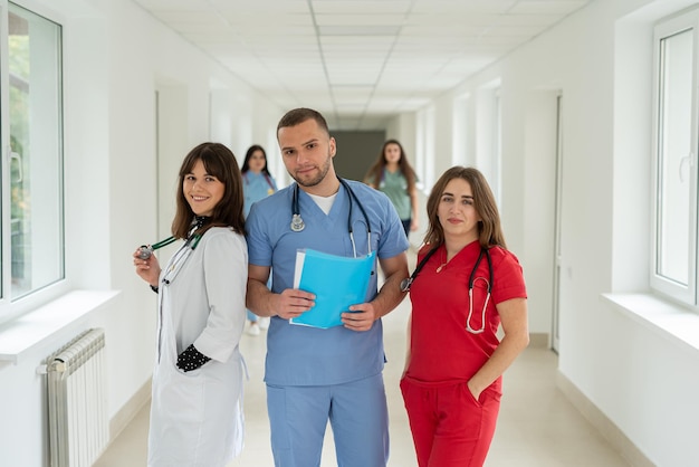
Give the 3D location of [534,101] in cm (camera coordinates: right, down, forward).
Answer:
(144, -103, 632)

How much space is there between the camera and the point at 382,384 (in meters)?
2.63

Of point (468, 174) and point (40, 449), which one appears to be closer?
point (468, 174)

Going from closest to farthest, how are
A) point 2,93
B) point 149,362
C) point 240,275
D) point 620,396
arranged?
point 240,275, point 2,93, point 620,396, point 149,362

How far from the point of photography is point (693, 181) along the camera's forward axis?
12.2ft

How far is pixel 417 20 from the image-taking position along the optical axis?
5.33 meters

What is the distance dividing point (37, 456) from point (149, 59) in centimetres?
268

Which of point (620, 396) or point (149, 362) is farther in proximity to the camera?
point (149, 362)

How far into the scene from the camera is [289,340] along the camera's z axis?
2514 millimetres

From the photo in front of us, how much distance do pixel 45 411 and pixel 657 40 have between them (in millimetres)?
3426

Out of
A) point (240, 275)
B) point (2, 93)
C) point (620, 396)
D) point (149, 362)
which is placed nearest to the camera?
point (240, 275)

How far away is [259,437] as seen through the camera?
172 inches

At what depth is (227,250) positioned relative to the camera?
2.38 meters

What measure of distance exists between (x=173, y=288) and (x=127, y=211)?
7.49ft

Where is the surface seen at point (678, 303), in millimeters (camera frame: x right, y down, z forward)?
(1597, 339, 3932)

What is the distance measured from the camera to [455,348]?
2443 millimetres

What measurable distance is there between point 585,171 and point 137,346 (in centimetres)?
286

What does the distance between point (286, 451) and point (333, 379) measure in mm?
267

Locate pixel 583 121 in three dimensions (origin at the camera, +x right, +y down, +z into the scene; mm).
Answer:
(1404, -673, 4859)

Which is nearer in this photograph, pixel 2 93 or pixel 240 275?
pixel 240 275

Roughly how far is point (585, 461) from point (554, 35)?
2887 mm

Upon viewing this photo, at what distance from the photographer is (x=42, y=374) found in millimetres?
3270

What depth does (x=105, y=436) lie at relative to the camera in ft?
12.6
